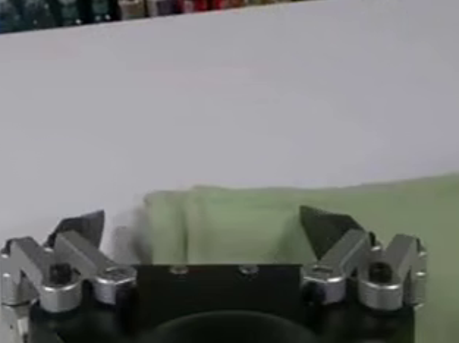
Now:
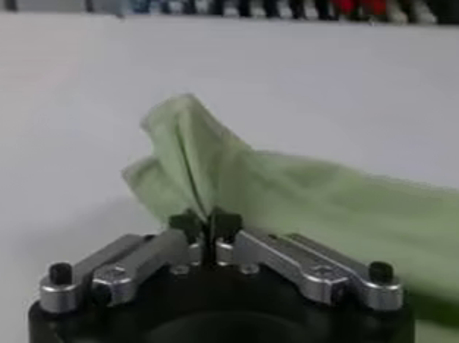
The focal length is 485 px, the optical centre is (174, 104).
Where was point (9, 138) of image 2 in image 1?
out of view
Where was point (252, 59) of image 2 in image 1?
[5, 105]
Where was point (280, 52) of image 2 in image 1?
[50, 83]
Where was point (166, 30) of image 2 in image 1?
out of view
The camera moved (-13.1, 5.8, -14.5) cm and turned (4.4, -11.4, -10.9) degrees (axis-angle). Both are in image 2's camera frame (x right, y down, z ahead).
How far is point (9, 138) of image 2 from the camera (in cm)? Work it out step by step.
In image 1: out of view, so can't triangulate
Depth ≈ 38.9 cm
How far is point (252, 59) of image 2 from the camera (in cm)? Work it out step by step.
In image 1: (5, 105)
Lens distortion: small
Corrected for the turn = (5, 105) rotated by (-4.4, 11.4, 10.9) degrees = (106, 120)
Shift in x = 106 − 252 = -146 px
Pixels from centre = 106 − 174 = -68 px
Depth = (focal length × move right − pixels from centre × move ahead) / shift = (485 × (-13.1) − (-68) × (-14.5)) / (-146) = (-6353.5 − 986) / (-146) = -7339.5 / (-146) = 50.3 cm
